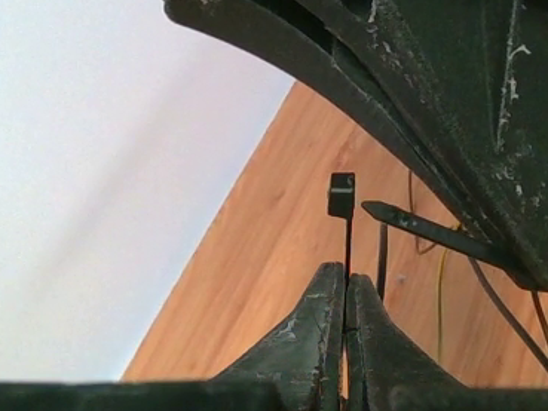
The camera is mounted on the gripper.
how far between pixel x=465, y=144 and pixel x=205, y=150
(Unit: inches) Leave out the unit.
18.5

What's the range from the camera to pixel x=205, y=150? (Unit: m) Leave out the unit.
0.578

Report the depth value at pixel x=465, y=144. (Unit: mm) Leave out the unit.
122

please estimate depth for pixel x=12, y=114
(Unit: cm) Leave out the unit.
48.3

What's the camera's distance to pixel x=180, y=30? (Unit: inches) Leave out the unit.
22.4

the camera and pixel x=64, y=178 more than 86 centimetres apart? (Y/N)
N

